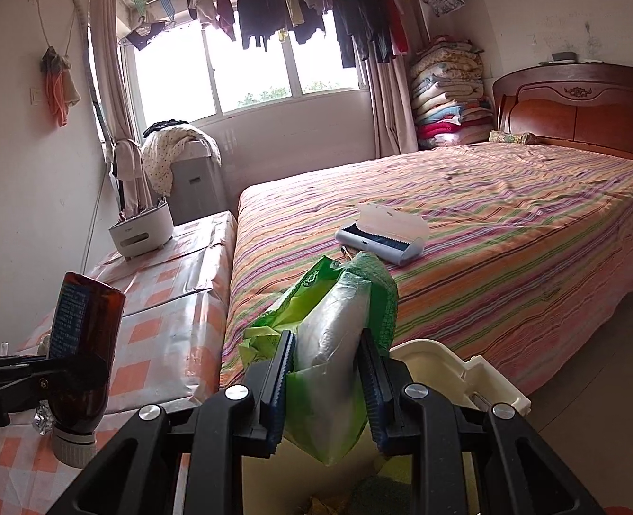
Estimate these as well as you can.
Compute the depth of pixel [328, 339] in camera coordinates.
Roughly 9.5 centimeters from the viewpoint.

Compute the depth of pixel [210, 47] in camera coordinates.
Roughly 211.7 centimeters from the viewpoint.

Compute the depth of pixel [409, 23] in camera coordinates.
Roughly 225.0 centimeters from the viewpoint.

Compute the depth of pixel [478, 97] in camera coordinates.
Roughly 201.3 centimeters from the viewpoint.

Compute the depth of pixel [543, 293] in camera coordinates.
Roughly 37.6 centimeters from the viewpoint.

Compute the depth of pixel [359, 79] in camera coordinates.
Roughly 256.0 centimeters from the viewpoint.

